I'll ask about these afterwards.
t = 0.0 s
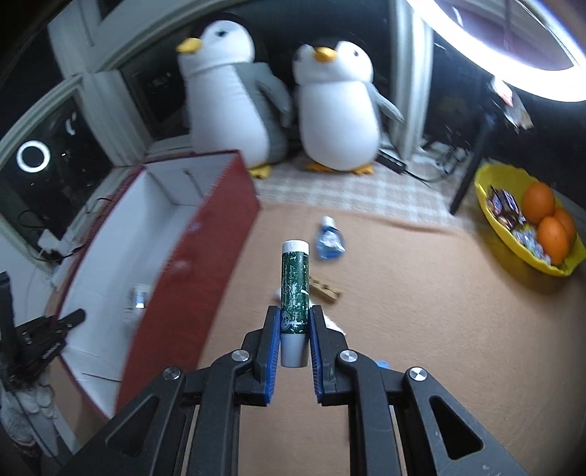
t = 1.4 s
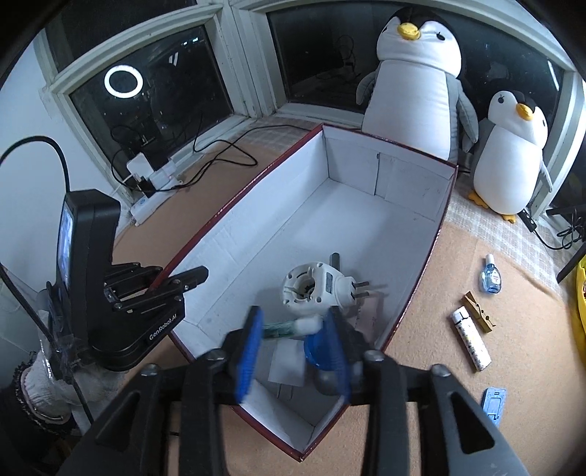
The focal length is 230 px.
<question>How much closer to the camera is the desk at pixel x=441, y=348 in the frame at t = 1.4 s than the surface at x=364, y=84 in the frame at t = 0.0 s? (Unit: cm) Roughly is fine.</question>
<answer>3 cm</answer>
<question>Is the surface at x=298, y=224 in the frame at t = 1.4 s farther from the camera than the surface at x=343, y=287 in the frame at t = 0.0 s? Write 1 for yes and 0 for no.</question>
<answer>1</answer>
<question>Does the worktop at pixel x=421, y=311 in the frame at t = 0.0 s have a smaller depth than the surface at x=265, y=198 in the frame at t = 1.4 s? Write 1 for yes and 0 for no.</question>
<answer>1</answer>
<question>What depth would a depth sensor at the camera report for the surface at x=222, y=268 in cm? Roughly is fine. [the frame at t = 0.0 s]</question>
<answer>24 cm</answer>
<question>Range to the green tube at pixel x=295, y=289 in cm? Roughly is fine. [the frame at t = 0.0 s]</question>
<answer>12 cm</answer>
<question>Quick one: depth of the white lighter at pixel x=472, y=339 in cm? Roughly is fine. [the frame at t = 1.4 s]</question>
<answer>18 cm</answer>
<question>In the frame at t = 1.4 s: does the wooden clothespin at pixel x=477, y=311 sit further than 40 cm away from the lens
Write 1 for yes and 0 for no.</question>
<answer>0</answer>
